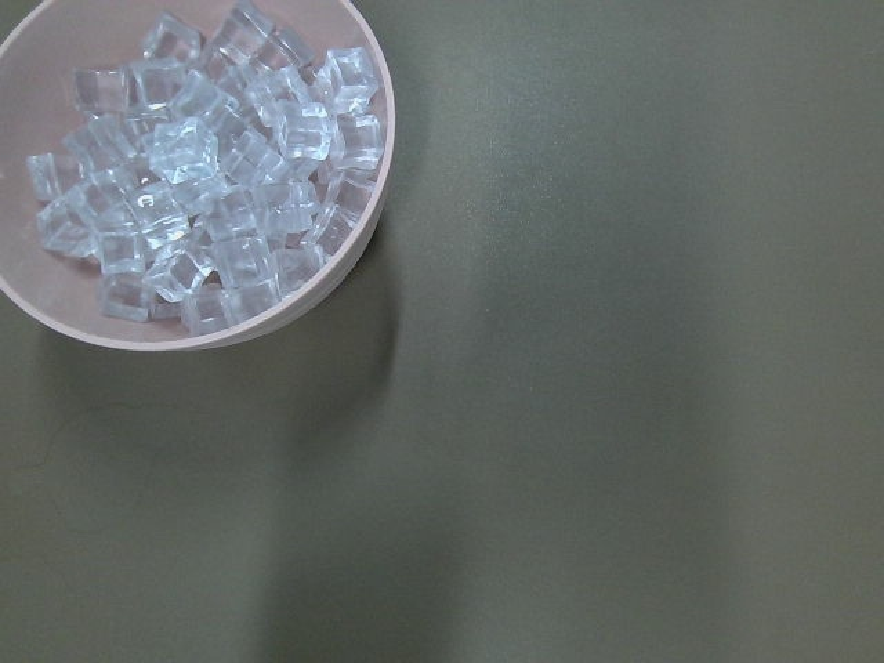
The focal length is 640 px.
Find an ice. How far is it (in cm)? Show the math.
Pixel: (183, 155)
Opposite edges: (148, 157), (217, 144)
Span in pixels = √((217 − 148)² + (157 − 144)²) = 70 px
Physical span ≈ 3.5 cm
Distance from the camera = focal length × physical span ÷ span in pixels = 640 × 3.5 ÷ 70 = 32.0 cm
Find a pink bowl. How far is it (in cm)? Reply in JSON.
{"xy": [65, 33], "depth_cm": 31.6}
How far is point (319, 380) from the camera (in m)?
0.355
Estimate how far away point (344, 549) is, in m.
0.335
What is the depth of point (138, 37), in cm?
33.9
